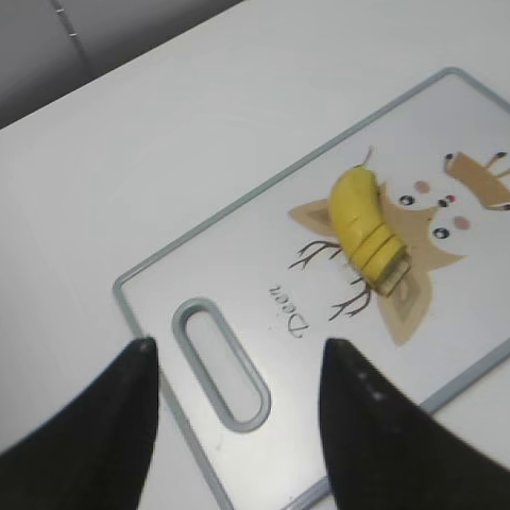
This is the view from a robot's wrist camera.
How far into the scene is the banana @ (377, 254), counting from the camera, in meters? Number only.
0.369
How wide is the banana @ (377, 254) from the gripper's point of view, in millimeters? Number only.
36
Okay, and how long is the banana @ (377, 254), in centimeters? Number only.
9.6
